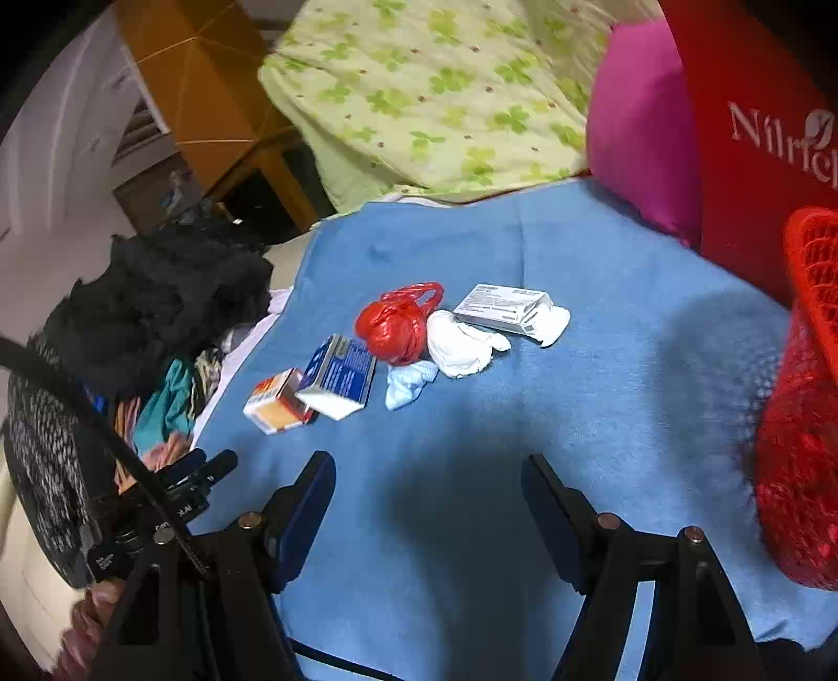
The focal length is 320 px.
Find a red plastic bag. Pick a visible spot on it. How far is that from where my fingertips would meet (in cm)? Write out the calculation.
Where the fingertips would meet: at (427, 457), depth ≈ 12.9 cm
Red plastic bag: at (391, 325), depth ≈ 25.6 cm
Forward = object depth − fingertip depth = 25.6 − 12.9 = 12.7 cm
Right of the fingertips ≈ -2.8 cm
Down from the fingertips ≈ -7.1 cm
Total distance = √(forward² + right² + down²) = √(12.7² + (-2.8)² + (-7.1)²) = 14.8 cm
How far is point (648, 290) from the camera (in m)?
0.26
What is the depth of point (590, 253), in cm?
33.1
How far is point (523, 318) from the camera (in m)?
0.26
